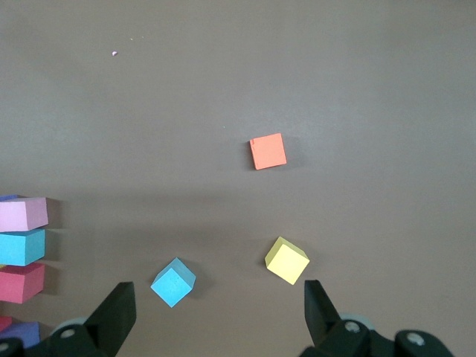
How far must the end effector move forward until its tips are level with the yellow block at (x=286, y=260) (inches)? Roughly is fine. I'd say 15 in.
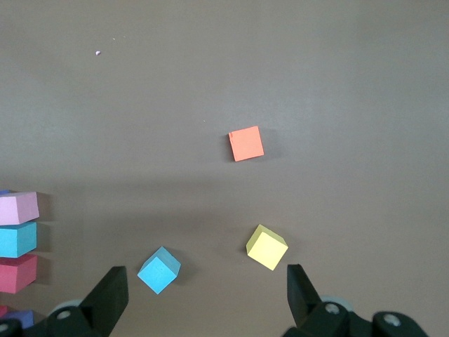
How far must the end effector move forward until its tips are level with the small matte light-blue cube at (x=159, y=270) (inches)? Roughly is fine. I'd say 15 in.
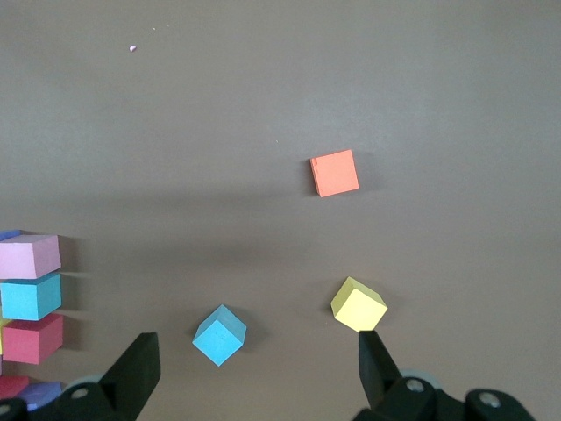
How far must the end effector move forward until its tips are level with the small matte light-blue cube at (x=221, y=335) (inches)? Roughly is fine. I'd say 14 in.
